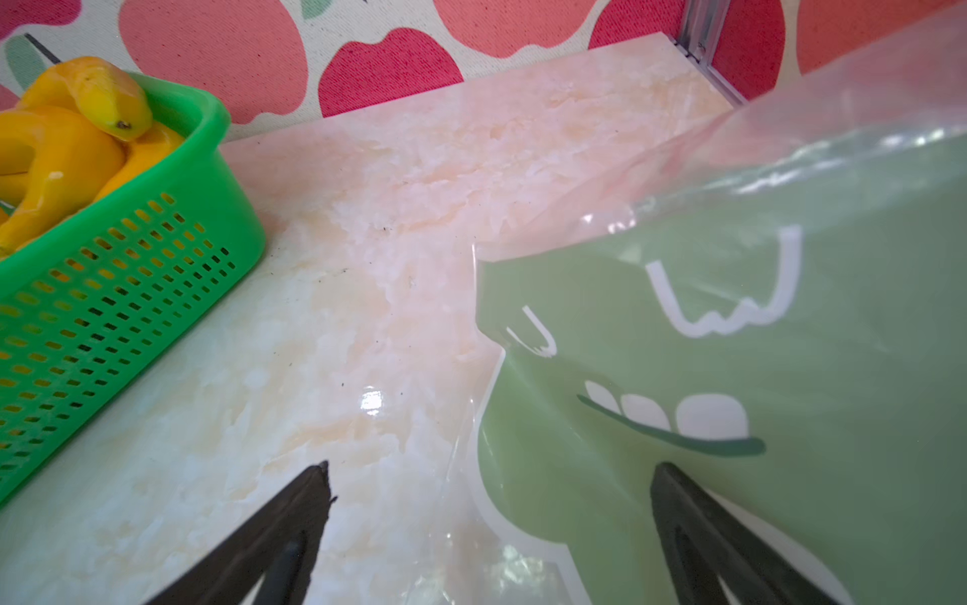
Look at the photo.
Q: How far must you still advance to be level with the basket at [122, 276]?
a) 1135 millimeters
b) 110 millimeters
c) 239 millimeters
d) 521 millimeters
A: b
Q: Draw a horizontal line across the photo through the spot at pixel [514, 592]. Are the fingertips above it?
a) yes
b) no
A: a
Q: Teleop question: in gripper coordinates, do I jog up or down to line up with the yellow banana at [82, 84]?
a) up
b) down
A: a
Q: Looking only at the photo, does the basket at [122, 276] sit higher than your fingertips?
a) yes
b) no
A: a
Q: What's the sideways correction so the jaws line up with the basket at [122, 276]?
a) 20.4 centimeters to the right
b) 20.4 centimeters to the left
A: b
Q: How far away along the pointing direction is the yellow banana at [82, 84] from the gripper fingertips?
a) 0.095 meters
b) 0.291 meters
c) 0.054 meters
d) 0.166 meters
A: d
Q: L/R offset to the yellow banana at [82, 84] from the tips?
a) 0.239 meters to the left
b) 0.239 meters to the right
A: a
